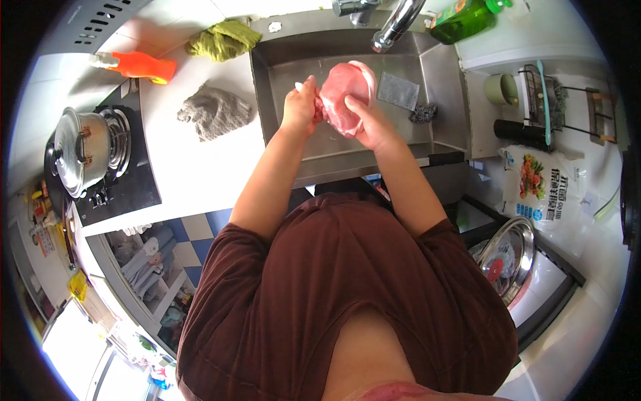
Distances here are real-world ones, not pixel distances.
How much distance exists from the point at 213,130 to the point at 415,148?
0.722m

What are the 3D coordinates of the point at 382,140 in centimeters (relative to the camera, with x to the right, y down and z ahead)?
(10.8, -10.3, 34.7)

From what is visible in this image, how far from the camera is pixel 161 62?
0.315 meters

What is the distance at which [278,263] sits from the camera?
235 mm

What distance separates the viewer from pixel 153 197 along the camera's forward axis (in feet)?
1.504

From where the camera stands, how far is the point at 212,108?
0.382 metres

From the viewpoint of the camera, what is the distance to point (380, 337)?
16.3 centimetres

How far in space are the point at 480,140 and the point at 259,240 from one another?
0.653 m

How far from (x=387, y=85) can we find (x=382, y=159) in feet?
1.277

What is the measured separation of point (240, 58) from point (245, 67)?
2.9 cm

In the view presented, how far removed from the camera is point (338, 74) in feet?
1.000

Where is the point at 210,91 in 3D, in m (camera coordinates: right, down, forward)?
(-0.249, -0.240, 0.369)

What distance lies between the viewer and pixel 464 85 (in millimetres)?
428

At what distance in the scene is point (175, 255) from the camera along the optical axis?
1.309 m

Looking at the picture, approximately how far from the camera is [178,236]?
1.260 meters

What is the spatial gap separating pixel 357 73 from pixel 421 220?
276 mm

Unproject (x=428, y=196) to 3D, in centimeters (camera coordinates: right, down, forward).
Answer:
(19.5, -0.3, 34.1)
